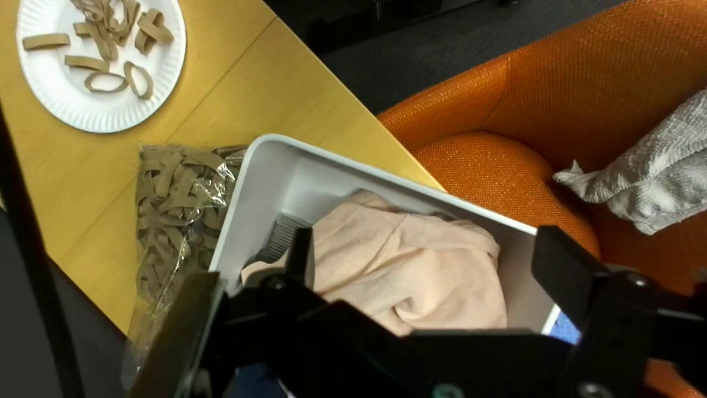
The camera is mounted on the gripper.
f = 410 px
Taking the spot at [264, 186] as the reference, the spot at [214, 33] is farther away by 3 inches.
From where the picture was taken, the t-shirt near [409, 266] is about 16 inches away.
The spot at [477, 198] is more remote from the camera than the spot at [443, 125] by 6 inches.
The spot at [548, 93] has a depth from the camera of 22 inches.
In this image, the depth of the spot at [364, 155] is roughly 20 inches.
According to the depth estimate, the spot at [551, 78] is 21 inches from the camera.
